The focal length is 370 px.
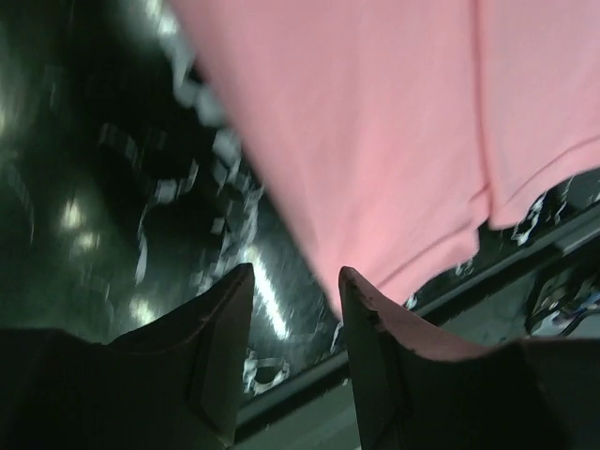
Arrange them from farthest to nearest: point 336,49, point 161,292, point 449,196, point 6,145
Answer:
point 449,196 > point 161,292 > point 336,49 > point 6,145

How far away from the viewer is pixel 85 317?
14.0 centimetres

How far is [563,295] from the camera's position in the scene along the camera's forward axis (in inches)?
14.16

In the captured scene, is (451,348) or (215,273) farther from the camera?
(215,273)

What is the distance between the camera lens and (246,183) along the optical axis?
142 millimetres

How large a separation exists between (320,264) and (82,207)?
0.339 feet

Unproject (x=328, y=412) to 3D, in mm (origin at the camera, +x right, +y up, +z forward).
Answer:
(21, -139, 275)

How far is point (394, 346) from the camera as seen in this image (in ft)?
0.238

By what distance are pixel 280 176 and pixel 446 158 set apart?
9.0 centimetres

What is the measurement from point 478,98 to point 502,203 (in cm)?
8.0

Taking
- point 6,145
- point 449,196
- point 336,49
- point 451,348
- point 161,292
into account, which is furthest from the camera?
point 449,196

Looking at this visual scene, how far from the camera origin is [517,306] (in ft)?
1.104

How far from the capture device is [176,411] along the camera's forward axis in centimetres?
6.4

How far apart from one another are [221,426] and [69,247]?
7.8 cm

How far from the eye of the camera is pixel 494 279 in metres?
0.303

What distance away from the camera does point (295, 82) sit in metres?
0.124

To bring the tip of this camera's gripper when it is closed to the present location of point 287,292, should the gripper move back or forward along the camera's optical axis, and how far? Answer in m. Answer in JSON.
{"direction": "forward", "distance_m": 0.037}

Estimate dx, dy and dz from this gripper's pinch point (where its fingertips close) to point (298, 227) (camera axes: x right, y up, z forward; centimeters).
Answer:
(0.1, 2.0, 1.1)

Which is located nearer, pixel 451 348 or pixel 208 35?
pixel 451 348

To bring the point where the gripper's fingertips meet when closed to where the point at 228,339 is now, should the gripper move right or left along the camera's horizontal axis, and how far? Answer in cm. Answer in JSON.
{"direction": "left", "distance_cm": 1.9}

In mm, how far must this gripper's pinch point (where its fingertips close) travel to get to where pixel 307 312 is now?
60

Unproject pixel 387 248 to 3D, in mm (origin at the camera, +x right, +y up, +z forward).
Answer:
(46, -11, 197)

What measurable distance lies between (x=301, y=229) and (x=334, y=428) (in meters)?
0.211

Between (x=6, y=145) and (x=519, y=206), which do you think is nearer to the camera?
(x=6, y=145)

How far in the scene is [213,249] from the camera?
5.95 inches

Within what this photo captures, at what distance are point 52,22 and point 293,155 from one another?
0.080 metres

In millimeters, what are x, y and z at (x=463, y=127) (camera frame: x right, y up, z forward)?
(78, 49, 175)
